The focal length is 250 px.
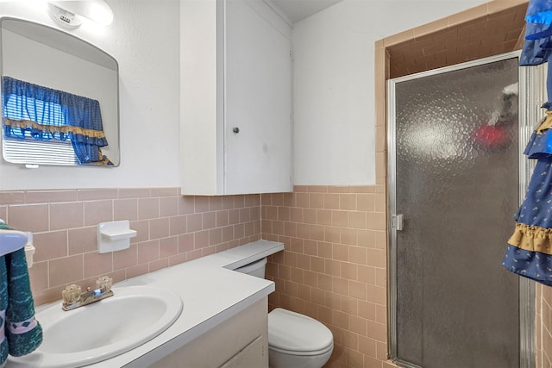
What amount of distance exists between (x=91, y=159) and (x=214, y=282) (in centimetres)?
73

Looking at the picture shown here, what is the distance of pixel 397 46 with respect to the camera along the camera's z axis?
1417mm

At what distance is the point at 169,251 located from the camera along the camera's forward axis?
4.30 ft

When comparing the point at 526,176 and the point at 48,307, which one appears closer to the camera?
the point at 48,307

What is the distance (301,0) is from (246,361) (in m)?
1.93

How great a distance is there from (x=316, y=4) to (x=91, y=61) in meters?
1.31

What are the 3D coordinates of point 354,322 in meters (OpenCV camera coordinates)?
(0.49, 0.85, 1.54)

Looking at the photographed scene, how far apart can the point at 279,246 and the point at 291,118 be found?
91cm

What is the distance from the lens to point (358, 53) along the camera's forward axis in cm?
151

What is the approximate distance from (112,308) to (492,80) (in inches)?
76.6

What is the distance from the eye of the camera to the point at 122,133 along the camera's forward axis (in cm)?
113

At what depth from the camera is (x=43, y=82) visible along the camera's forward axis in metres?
0.92

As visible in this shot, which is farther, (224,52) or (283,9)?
(283,9)

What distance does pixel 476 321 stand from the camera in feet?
4.11

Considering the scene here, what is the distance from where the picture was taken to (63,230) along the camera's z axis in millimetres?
957

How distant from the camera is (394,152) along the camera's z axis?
1446 millimetres

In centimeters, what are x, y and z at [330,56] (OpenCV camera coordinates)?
(35, -82, 160)

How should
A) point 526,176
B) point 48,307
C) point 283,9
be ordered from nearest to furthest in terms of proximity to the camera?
point 48,307 < point 526,176 < point 283,9

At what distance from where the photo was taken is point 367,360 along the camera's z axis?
149 centimetres

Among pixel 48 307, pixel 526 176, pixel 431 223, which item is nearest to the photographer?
pixel 48 307

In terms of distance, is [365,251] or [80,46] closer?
[80,46]

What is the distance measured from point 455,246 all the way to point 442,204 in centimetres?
22

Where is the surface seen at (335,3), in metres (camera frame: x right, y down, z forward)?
(0.37, -1.14, 1.58)
